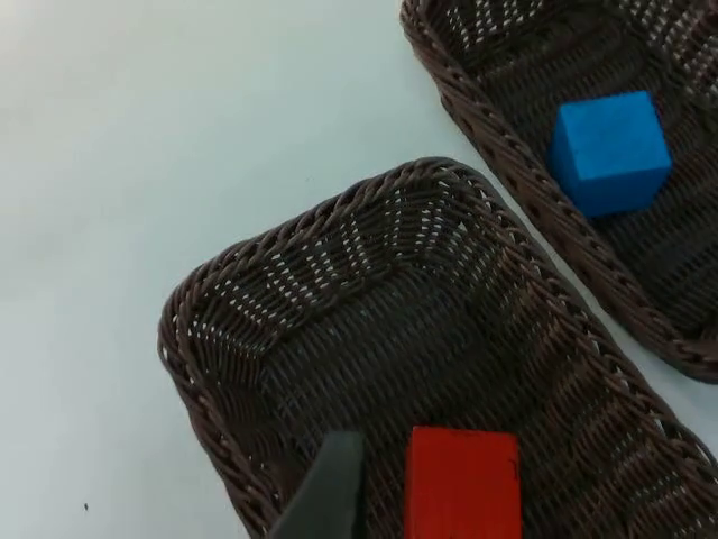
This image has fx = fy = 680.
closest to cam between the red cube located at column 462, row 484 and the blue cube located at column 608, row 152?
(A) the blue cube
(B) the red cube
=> B
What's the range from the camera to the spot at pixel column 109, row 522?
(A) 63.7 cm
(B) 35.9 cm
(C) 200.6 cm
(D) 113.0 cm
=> B
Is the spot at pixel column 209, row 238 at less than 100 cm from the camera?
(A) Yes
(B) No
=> A
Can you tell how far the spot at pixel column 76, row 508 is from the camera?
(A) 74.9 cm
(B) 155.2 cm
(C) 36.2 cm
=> C
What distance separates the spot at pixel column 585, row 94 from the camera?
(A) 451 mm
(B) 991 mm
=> A
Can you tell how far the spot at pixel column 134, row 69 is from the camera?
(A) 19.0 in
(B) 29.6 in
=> A
